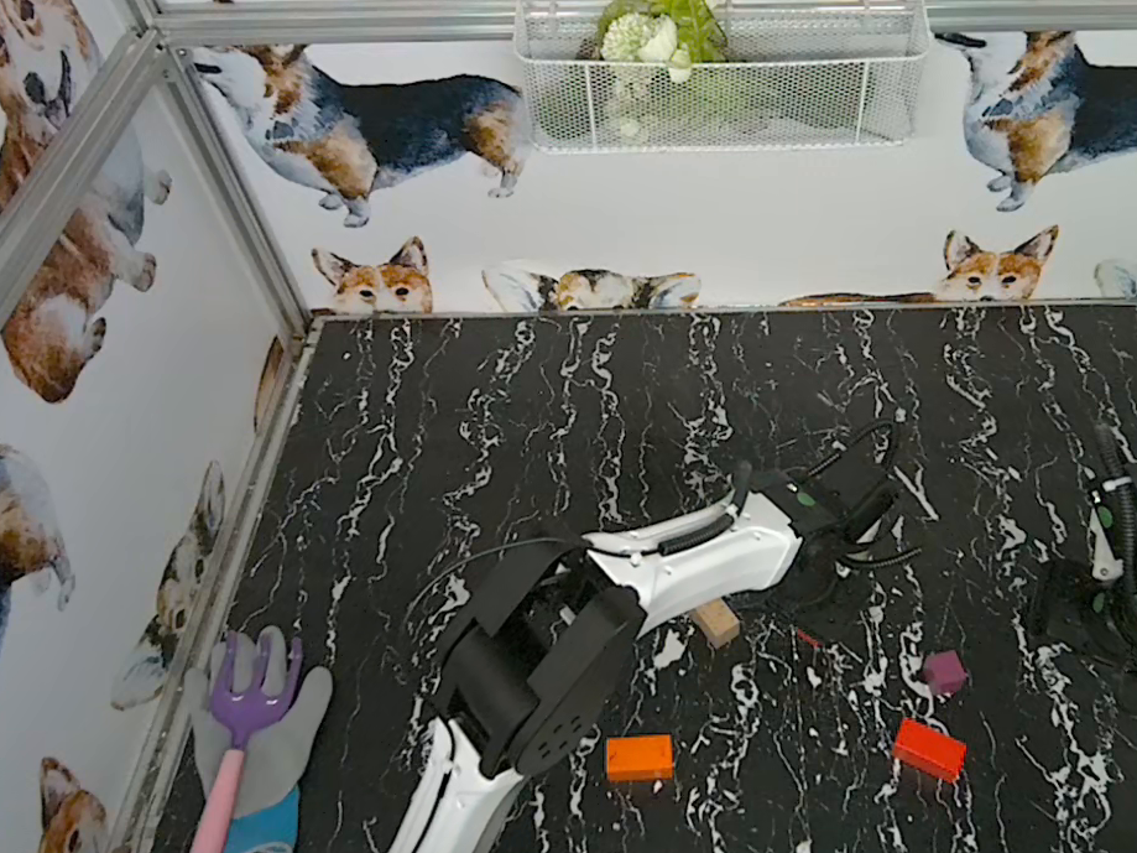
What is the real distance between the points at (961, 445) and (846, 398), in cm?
14.9
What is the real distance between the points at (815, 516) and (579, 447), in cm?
47.0
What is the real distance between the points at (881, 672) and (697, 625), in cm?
19.0
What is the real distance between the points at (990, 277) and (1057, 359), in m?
0.145
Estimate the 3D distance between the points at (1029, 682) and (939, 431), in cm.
31.7
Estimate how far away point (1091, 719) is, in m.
0.894
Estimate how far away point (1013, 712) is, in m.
0.895
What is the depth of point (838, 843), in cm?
82.2
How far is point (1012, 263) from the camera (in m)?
1.241
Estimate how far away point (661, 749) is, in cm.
84.6
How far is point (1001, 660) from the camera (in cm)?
92.9
